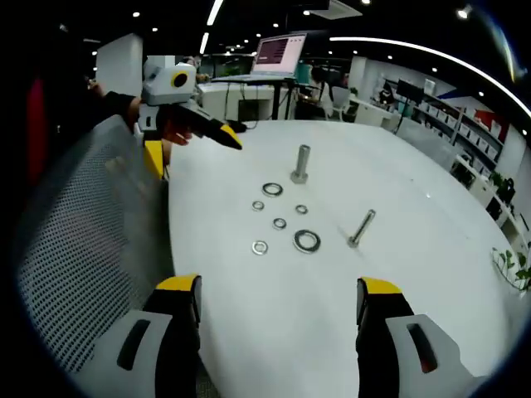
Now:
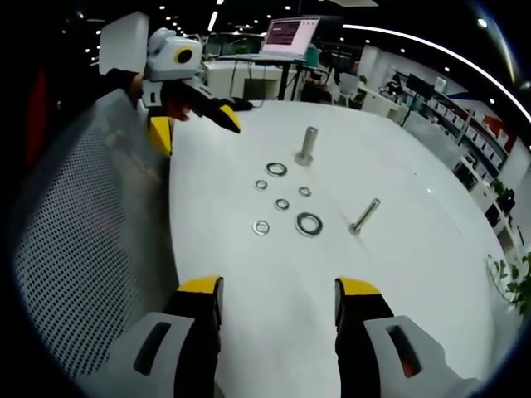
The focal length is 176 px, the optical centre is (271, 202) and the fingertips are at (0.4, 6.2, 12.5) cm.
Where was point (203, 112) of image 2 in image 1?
[204, 132]
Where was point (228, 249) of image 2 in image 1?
[228, 269]
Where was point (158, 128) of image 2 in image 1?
[151, 153]
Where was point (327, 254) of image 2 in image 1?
[327, 268]
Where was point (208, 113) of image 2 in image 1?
[209, 133]
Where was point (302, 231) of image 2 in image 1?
[300, 248]
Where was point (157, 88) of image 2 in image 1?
[153, 112]
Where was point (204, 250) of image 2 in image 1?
[205, 271]
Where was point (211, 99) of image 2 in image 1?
[210, 120]
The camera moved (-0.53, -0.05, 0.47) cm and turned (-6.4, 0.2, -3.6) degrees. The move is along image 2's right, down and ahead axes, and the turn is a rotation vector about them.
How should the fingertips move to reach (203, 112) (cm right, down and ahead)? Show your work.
Match in image 1: (204, 132)
Lens distortion: too large to triangulate
Depth ≈ 22.9 cm
Right of the camera ≈ -10.3 cm
Down from the camera ≈ -13.7 cm
From the fingertips = (right, down, depth) − fingertips = (-10.3, -13.7, 22.9) − (0.4, 6.2, 12.5) = (-10.7, -19.9, 10.4) cm
If I closed now, would that point be between the fingertips? no
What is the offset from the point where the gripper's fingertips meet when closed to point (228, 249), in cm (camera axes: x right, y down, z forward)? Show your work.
Match in image 1: (228, 269)
Lens distortion: small
Without the rotation = (228, 269) rotated by (6.4, -0.2, 3.6) degrees = (225, 245)
Disparity in y = 245 − 249 = -4 px, too small to triangulate
Depth ≈ 17.9 cm
Right of the camera ≈ -4.6 cm
Down from the camera ≈ 5.0 cm
From the fingertips = (right, down, depth) − fingertips = (-4.6, 5.0, 17.9) − (0.4, 6.2, 12.5) = (-5.0, -1.2, 5.4) cm
If I closed now, would that point be between the fingertips? no
